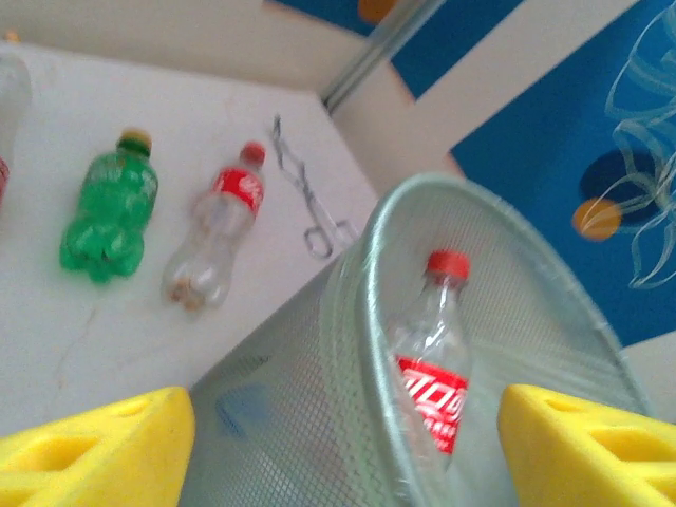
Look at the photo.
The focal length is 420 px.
Q1. Which side of the green bottle seen at (106,211) needs a block so the red-label bottle seen at (218,237) can't slide sideways into it, left or right, from the camera's view?
A1. right

Q2. If the camera pans right, will the red-label bottle seen at (218,237) drift toward the middle of the frame?
A2. no

